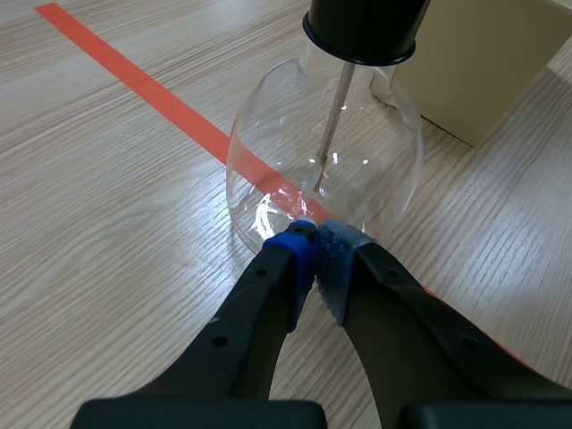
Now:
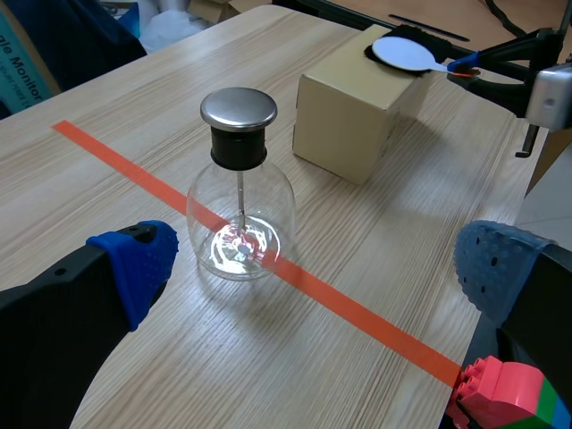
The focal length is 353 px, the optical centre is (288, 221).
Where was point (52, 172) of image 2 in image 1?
[23, 69]
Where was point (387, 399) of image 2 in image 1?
out of view
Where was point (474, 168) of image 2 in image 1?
out of view
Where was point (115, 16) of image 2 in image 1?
out of view
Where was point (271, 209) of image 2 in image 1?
[391, 159]
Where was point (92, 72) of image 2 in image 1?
out of view
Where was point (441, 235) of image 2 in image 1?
out of view
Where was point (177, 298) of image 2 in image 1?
[195, 290]
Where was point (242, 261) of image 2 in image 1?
hidden
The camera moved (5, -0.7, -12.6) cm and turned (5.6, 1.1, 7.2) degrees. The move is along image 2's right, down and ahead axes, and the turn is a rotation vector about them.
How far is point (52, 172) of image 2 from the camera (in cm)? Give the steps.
Match in image 1: (23, 69)
Lens distortion: small
Without the rotation = (23, 69) rotated by (-5.6, -1.1, -7.2) degrees = (6, 140)
Shift in x = 6 − 52 = -46 px
Pixels from centre = 6 − 288 = -282 px
Depth = (focal length × move right − pixels from centre × move ahead) ÷ shift = (353 × 5 − (-282) × (-12.6)) ÷ (-46) = (1765 − 3553.2) ÷ (-46) = -1788.2 ÷ (-46) = 38.9 cm
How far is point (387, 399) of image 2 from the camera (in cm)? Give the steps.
Match in image 1: out of view, so can't triangulate
Depth by eye ≈ 26.1 cm
